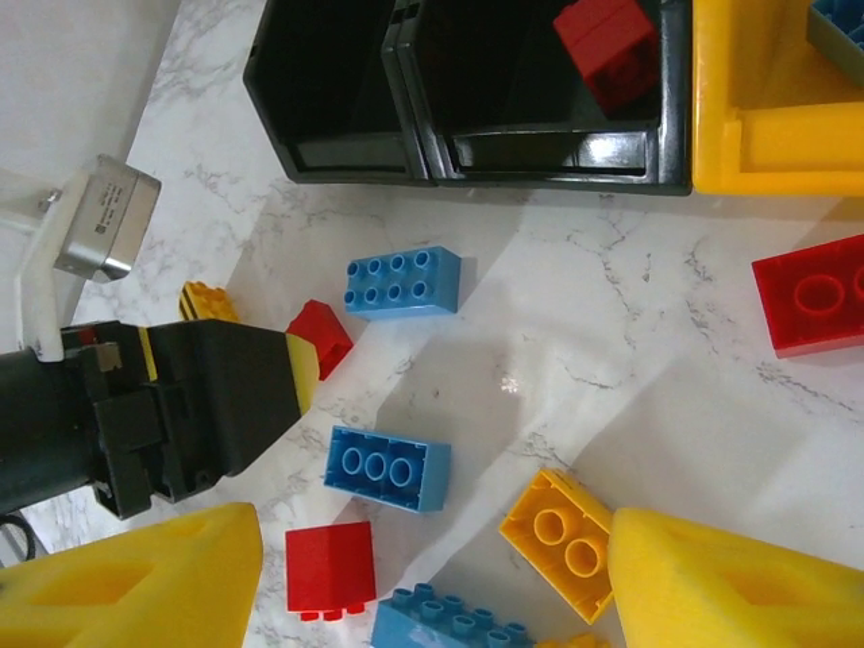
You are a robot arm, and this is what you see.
1. Placing cropped thumbnails of the overturned blue brick located at column 388, row 467 and the yellow brick located at column 567, row 542 side by side in their original left-to-right order, which would be at the left end, the yellow brick located at column 567, row 542 or the overturned blue brick located at column 388, row 467?
The overturned blue brick
2. Which sideways nudge to the yellow brick located at column 567, row 542 is the risky one with the red brick located at column 331, row 567 nearby, right or left from the camera's view?
Left
3. If an object at the centre and the yellow bin located at column 758, row 120 were listed from right to left, would the yellow bin located at column 758, row 120 be listed after or before the centre object?
Before
